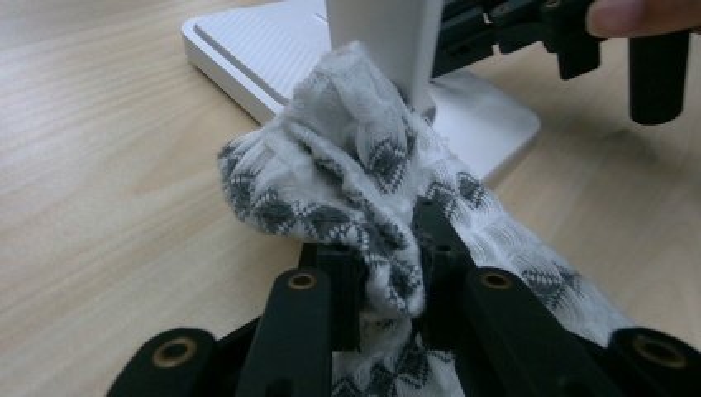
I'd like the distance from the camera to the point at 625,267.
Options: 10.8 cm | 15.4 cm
15.4 cm
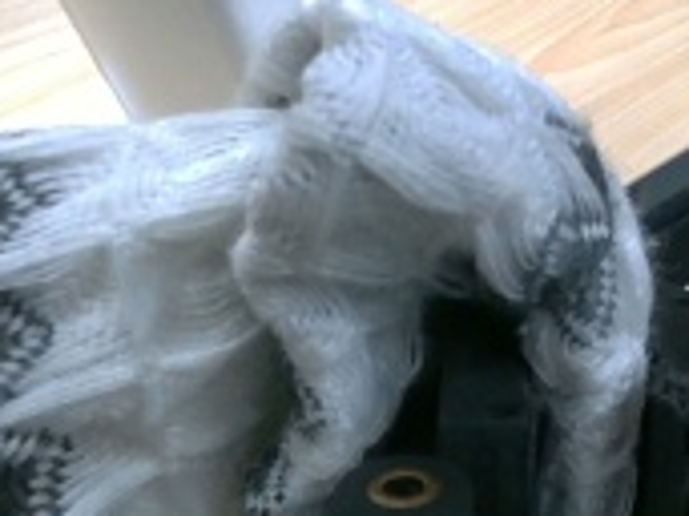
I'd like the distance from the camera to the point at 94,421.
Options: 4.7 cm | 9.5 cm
9.5 cm
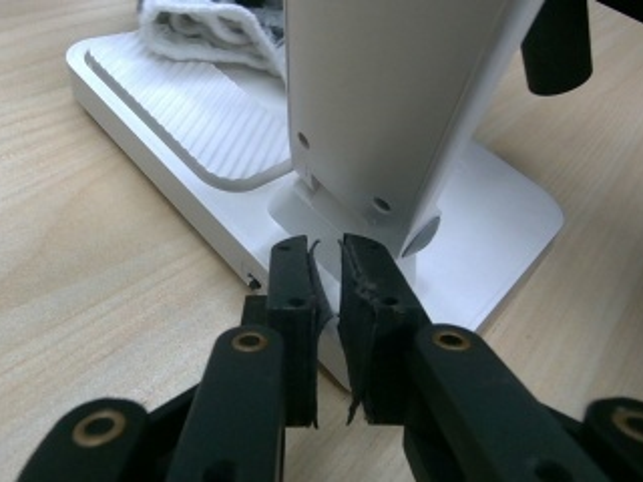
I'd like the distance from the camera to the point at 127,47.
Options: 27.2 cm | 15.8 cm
15.8 cm
